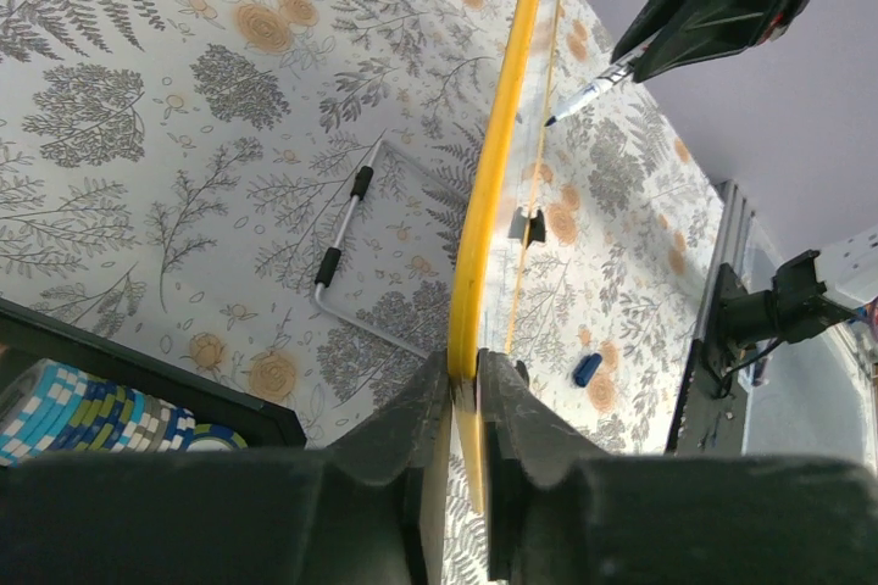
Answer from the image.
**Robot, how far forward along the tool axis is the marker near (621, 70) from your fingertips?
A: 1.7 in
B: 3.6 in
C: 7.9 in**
C: 7.9 in

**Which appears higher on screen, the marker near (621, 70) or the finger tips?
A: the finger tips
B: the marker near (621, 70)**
B: the marker near (621, 70)

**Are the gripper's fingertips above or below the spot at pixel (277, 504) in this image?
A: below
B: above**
B: above

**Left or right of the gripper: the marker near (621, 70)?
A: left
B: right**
B: right

